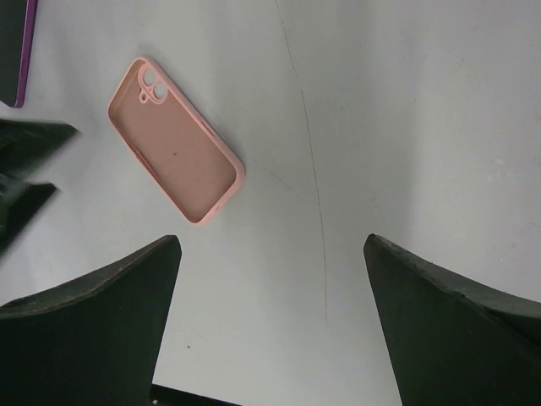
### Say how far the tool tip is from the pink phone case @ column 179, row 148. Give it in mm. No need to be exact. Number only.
191

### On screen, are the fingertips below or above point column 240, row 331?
above

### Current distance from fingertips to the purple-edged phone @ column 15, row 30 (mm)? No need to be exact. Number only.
410

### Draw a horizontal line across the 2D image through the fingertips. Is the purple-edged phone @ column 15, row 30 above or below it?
above

